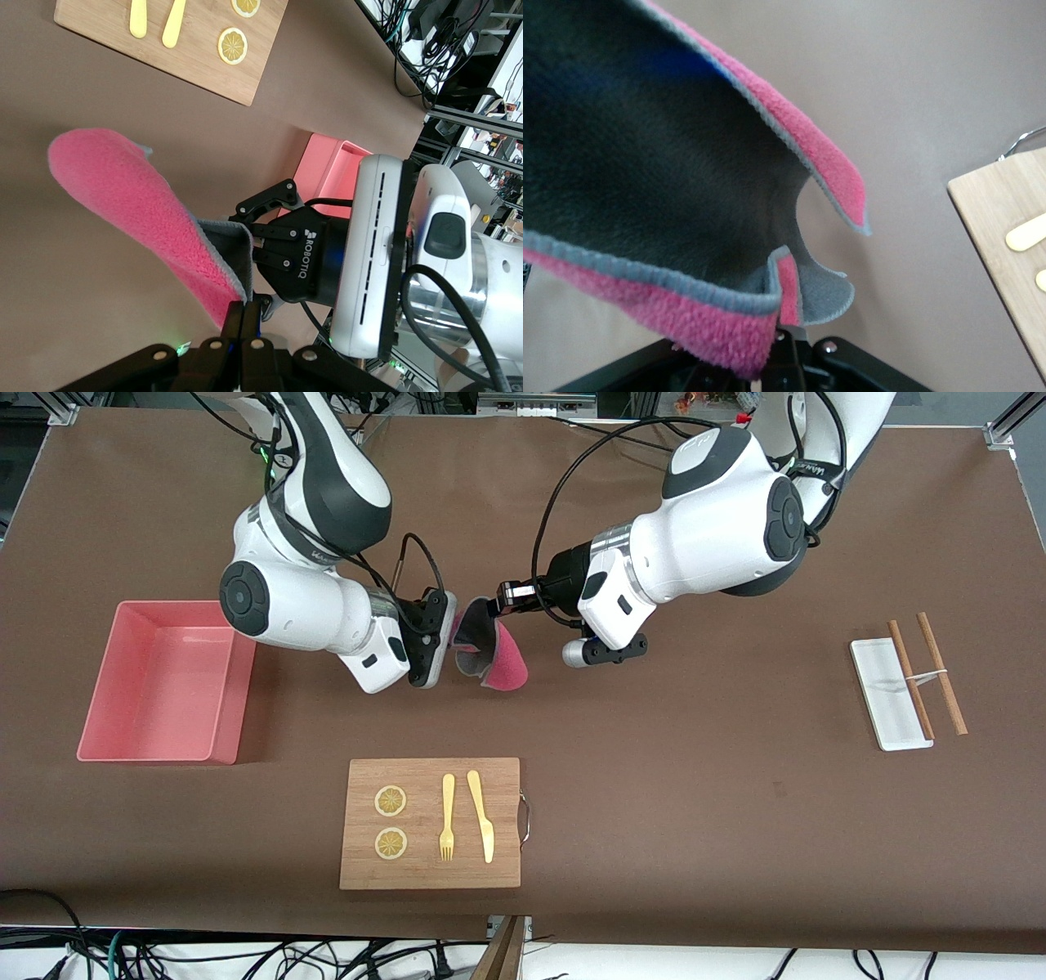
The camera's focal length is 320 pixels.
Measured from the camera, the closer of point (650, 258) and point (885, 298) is point (650, 258).
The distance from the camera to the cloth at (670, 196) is 7 in.
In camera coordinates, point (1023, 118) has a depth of 14 in.
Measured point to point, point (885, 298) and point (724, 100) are 12 in apart.
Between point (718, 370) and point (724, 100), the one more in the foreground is point (718, 370).
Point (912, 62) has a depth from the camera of 17 in.
